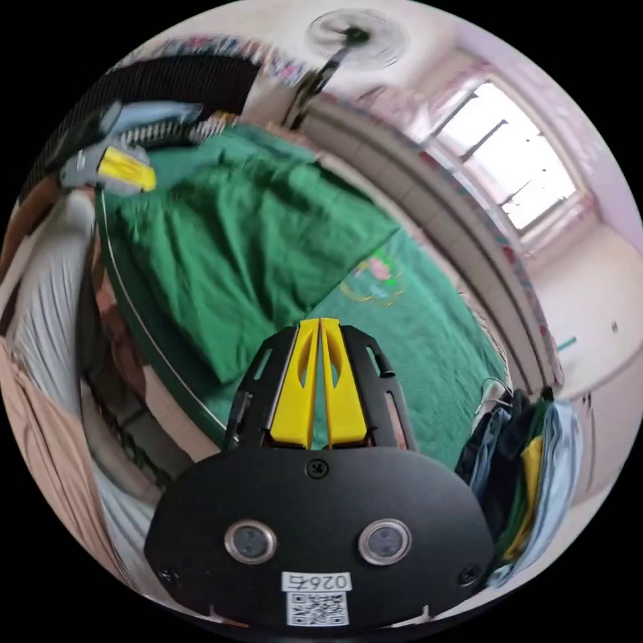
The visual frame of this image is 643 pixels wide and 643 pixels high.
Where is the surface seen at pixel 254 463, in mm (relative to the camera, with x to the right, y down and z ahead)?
(-21, 41, 46)

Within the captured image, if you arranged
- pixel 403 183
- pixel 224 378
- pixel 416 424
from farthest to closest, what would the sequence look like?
1. pixel 403 183
2. pixel 416 424
3. pixel 224 378

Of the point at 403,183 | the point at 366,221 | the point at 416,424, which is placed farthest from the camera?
the point at 403,183

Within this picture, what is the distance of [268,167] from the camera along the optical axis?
44.7 cm

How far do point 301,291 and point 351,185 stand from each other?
576 millimetres

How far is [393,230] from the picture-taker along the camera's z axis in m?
0.642

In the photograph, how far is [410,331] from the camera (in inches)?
19.53

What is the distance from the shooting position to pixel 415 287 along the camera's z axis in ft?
1.997

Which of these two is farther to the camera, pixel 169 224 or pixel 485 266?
pixel 485 266

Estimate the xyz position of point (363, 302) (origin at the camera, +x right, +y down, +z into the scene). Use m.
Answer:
(0.097, -0.062, 0.466)

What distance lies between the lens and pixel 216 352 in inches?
9.43

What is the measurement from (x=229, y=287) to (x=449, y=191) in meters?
1.712

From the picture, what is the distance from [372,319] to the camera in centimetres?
45.3

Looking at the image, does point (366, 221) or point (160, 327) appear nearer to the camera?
point (160, 327)

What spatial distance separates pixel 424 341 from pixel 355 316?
0.242m

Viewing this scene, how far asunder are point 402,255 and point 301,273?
1.598 feet

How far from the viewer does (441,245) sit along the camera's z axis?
142.9cm

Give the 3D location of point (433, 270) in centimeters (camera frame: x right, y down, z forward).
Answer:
(48.2, -24.7, 73.6)

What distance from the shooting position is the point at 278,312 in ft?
1.104

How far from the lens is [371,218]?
0.599 m

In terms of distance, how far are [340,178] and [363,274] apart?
0.470m

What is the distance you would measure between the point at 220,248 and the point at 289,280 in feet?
0.500

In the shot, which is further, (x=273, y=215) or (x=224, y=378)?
(x=273, y=215)
